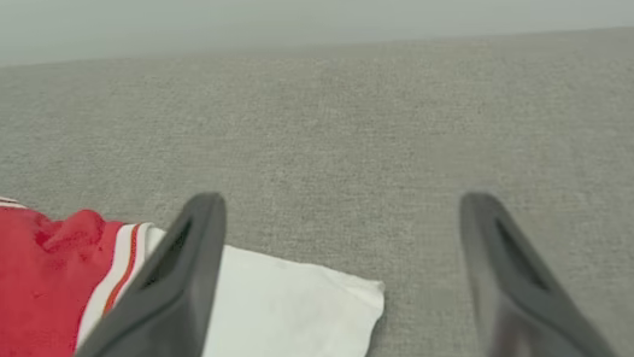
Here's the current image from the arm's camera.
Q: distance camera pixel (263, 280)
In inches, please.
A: 10.5 inches
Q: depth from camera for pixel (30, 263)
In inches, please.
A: 11.0 inches
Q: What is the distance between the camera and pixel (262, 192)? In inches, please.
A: 12.5 inches
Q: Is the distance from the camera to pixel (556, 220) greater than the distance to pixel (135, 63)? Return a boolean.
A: false
